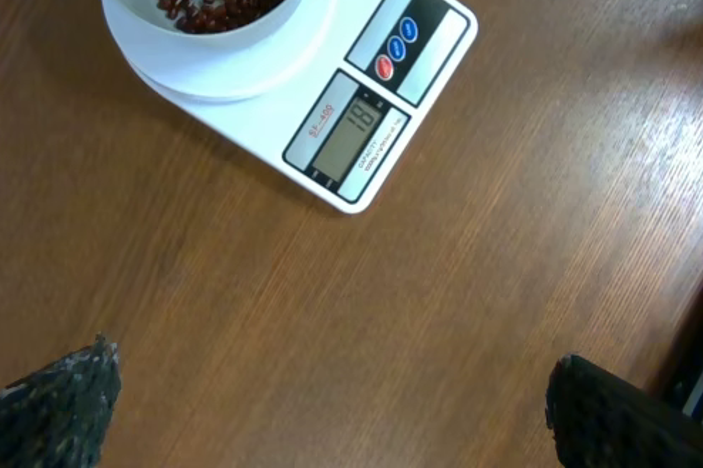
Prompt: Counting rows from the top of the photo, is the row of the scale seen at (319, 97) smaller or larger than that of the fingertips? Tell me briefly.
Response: The row number is smaller for the scale seen at (319, 97).

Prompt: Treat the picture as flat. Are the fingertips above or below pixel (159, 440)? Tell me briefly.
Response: In the picture, the fingertips are above pixel (159, 440).

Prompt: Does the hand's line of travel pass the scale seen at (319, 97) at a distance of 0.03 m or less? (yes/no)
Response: yes

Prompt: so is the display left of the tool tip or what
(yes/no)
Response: no

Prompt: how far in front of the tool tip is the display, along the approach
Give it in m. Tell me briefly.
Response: Approx. 0.217 m.

